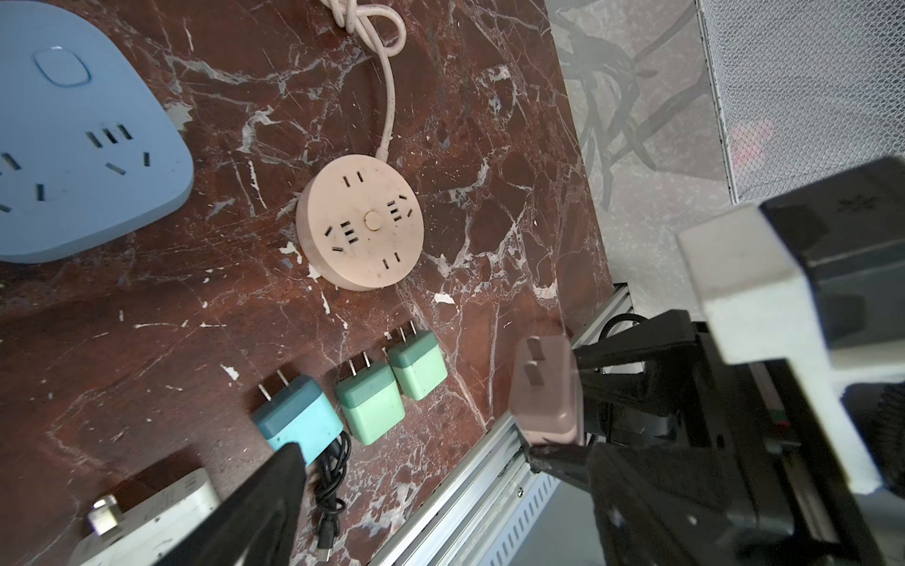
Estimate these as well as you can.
If you ran np.flipud on the photo, which side would the plug @ x=297, y=415 appear on, right or left?
A. left B. right
A
Suppose you tipped the photo onto its side so its top edge faced right. Which of the plug @ x=297, y=415 or the round pink power strip @ x=359, y=222 would sit nearer the left edge?
A. the plug B. the round pink power strip
A
